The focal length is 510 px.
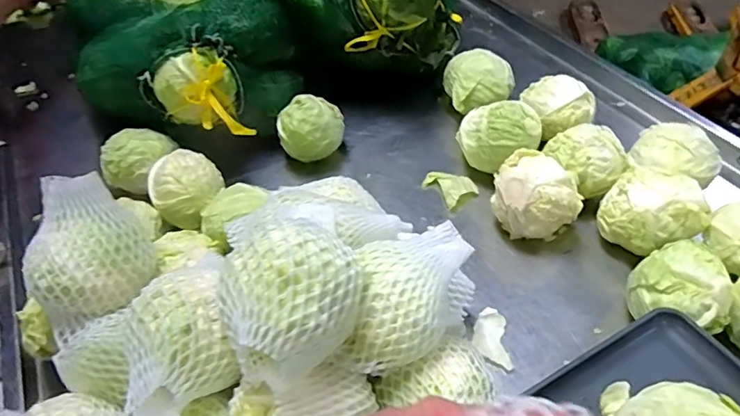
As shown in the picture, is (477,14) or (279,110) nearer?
(279,110)

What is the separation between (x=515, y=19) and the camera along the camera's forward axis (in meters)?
1.166

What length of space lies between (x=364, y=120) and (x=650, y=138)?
1.564 ft

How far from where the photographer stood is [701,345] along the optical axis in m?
0.503

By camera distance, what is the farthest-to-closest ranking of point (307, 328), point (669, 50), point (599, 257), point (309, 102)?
point (669, 50), point (309, 102), point (599, 257), point (307, 328)

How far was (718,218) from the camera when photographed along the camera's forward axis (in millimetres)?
666

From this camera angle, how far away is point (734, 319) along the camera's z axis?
0.592 m

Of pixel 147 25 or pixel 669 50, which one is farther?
pixel 669 50

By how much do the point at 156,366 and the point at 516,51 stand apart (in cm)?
97.8

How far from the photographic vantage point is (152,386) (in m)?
0.445

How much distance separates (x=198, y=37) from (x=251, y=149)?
0.644ft

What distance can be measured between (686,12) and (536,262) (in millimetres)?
2268

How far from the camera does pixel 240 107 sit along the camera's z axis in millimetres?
823

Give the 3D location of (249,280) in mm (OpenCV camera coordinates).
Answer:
(-102, 62, 436)

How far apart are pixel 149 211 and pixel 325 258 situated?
379 mm

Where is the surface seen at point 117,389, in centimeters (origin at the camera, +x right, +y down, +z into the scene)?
(-25.7, 18.5, 52.2)

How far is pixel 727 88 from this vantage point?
5.226ft

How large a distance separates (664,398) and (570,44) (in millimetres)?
887

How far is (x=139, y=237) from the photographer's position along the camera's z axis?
561 millimetres

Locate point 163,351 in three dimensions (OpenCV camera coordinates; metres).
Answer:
(-0.184, 0.128, 0.457)

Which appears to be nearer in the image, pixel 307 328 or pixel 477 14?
pixel 307 328

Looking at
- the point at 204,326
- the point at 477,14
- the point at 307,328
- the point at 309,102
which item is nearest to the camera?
the point at 307,328

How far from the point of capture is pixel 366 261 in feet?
1.679
